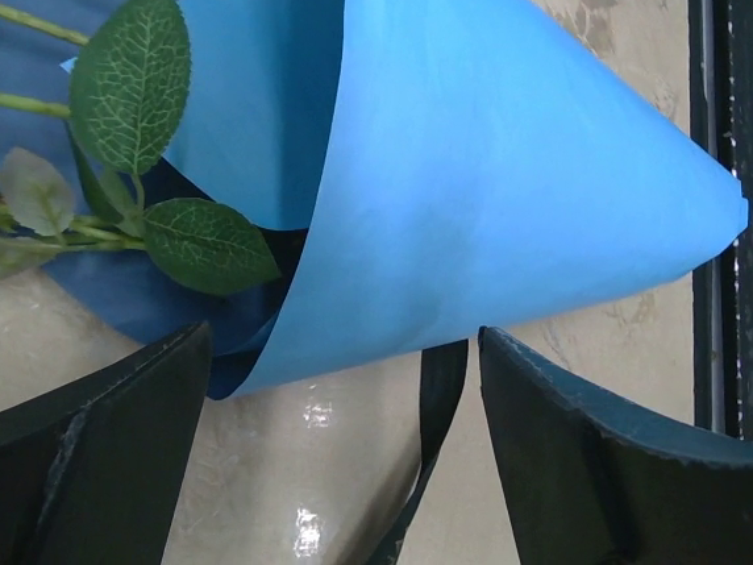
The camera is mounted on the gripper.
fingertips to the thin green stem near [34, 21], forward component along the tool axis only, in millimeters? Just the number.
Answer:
113
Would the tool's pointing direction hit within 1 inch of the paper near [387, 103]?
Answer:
no
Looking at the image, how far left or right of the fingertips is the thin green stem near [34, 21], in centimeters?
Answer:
11.9 left
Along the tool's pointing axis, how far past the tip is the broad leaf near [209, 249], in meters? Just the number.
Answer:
0.020
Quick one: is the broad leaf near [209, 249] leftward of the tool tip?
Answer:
yes
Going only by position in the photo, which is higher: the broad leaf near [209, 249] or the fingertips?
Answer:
the broad leaf near [209, 249]
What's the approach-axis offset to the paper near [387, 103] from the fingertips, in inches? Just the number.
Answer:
1.2
